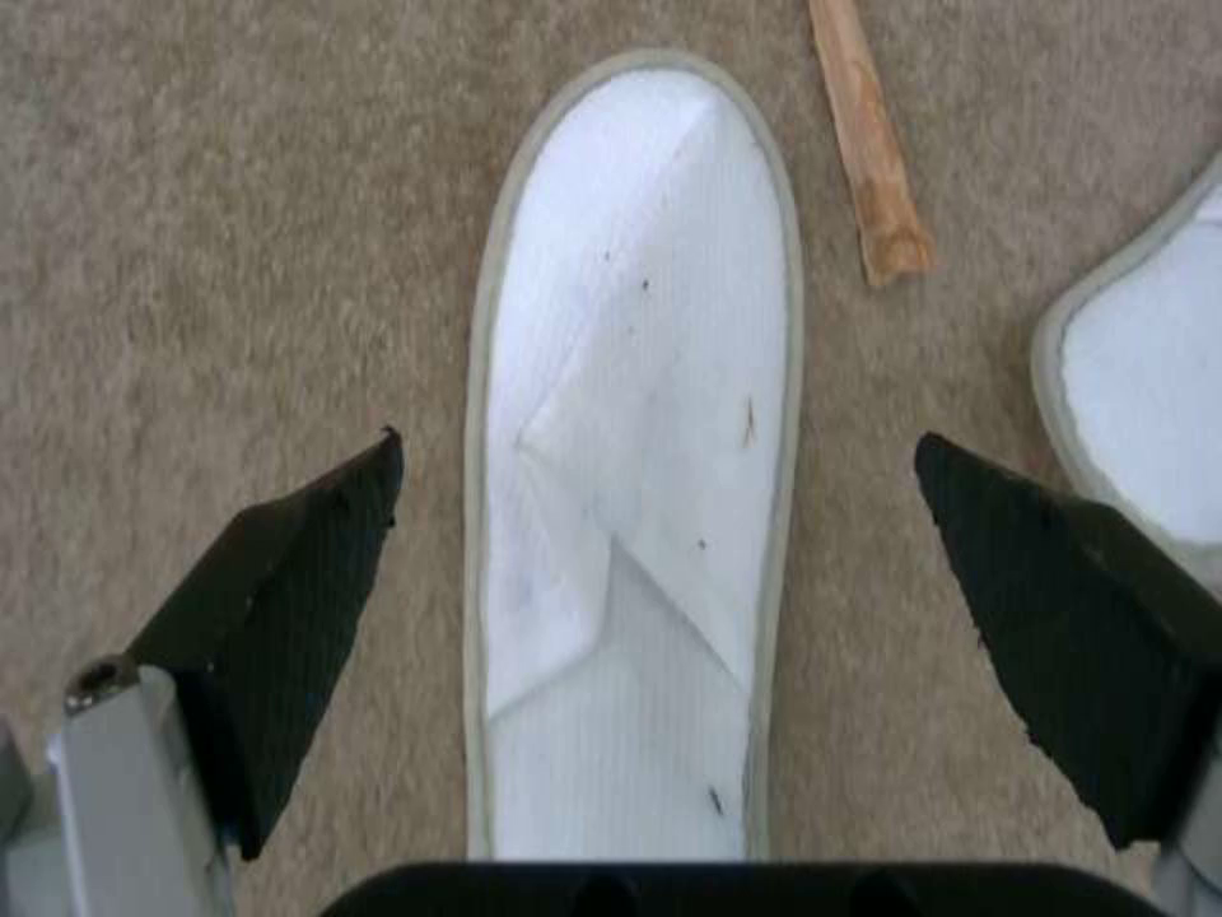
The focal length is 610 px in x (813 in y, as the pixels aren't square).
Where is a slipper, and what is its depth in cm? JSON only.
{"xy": [634, 390], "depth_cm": 17.6}
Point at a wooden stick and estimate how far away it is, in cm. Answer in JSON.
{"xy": [898, 246], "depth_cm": 21.2}
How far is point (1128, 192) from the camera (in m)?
0.235
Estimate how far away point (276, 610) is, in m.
0.079
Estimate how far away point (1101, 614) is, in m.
0.080
